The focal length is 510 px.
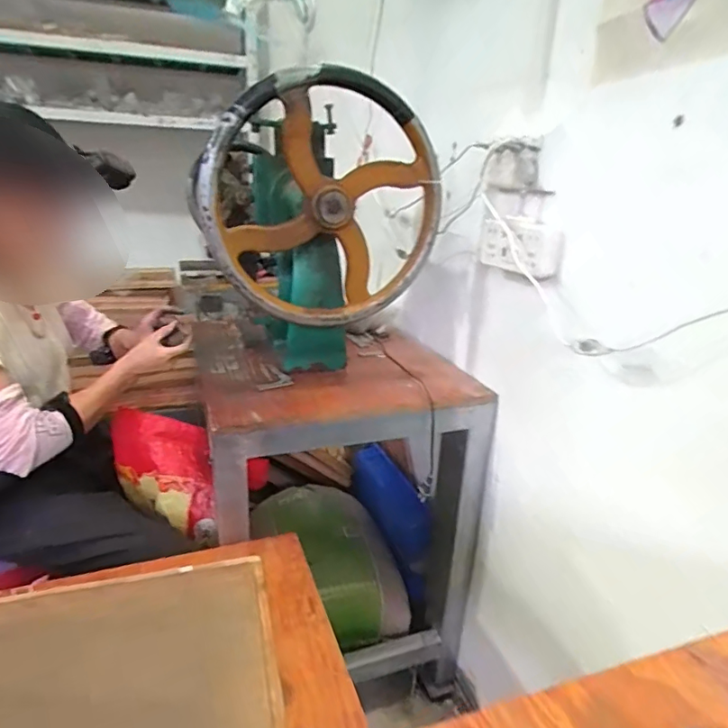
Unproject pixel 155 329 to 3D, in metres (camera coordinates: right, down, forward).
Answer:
(-0.394, -0.066, 0.961)

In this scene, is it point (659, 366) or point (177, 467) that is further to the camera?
point (177, 467)

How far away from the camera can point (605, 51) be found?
650 millimetres

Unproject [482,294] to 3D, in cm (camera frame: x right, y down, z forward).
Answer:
(22.6, -13.3, 97.2)

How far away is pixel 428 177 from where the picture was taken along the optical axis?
851 mm

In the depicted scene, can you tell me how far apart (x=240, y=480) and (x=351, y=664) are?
0.559m

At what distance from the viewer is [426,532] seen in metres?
1.198

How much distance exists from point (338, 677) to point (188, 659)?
0.607 ft

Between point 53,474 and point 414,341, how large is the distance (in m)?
0.761

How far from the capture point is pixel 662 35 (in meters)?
0.583

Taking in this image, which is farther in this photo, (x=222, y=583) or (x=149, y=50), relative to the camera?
(x=149, y=50)

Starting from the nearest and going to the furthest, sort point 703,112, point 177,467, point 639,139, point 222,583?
point 703,112
point 639,139
point 222,583
point 177,467

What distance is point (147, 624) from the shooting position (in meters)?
0.639

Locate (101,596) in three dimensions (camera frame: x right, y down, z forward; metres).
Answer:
(-0.344, 0.304, 0.667)

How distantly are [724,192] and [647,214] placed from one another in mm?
103

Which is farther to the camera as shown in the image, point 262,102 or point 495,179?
point 495,179

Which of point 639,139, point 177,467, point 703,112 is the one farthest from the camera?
point 177,467

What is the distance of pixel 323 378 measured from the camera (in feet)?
3.176

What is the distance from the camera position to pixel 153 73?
2.445 m

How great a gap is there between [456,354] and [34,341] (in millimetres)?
793

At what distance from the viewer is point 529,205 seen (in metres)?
0.815

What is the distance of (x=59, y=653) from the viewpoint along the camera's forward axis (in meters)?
0.595

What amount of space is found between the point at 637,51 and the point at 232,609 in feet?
2.800
